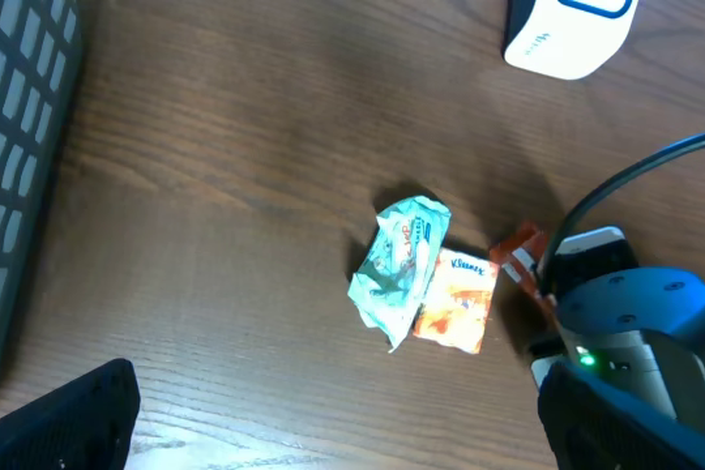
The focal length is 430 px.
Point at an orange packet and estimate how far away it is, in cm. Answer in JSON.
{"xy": [451, 325], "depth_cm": 32.4}
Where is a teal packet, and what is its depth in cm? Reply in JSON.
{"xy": [387, 293], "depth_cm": 30.8}
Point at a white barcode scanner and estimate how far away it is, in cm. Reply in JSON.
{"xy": [565, 33], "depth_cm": 34.4}
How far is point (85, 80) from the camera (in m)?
0.330
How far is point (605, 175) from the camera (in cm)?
40.2
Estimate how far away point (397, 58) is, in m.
0.379
